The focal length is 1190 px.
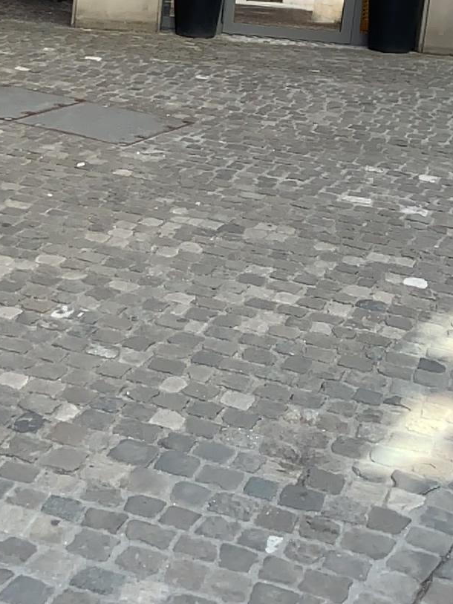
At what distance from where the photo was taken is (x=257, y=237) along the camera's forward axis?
4.53 m

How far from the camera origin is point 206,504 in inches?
107

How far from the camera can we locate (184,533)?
2606 millimetres

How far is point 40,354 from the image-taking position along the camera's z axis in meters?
3.36

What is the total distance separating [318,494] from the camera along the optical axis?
2813 millimetres

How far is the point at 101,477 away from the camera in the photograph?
278 centimetres

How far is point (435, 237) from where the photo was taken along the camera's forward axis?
4.69 metres

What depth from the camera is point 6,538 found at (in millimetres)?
2521
